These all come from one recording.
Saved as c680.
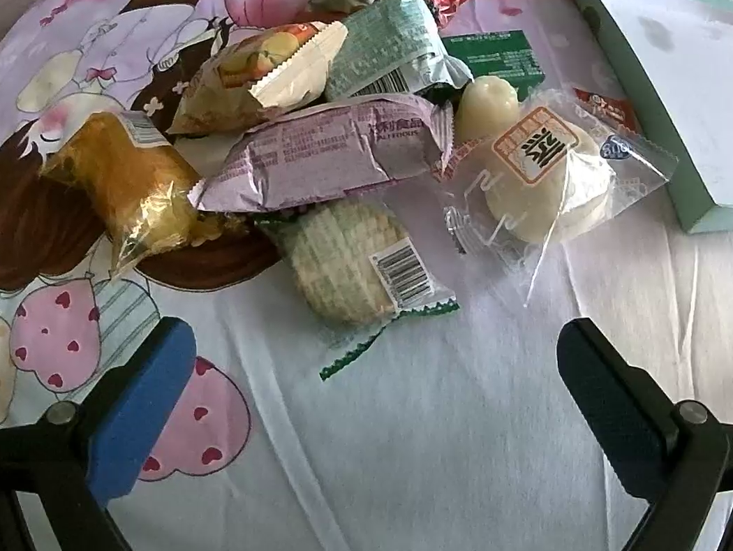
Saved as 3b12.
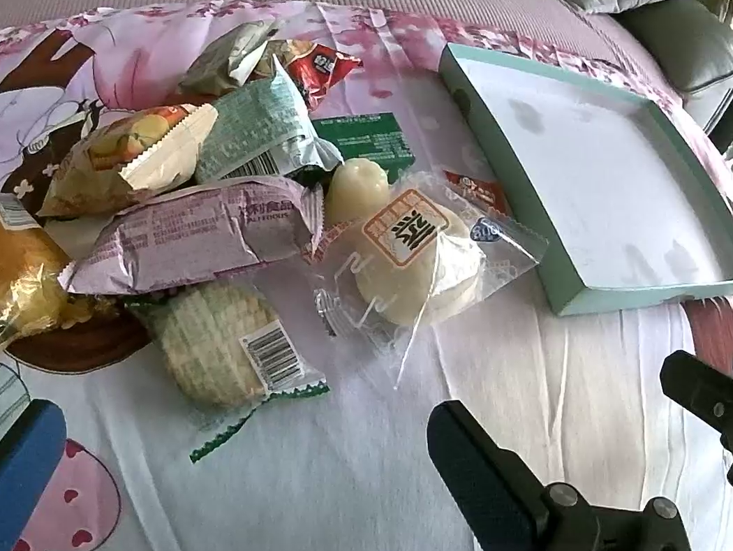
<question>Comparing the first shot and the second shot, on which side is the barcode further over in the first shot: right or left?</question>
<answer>Right</answer>
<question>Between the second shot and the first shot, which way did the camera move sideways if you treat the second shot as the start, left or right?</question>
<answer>Left</answer>
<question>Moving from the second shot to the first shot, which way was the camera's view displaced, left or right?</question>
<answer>Left</answer>
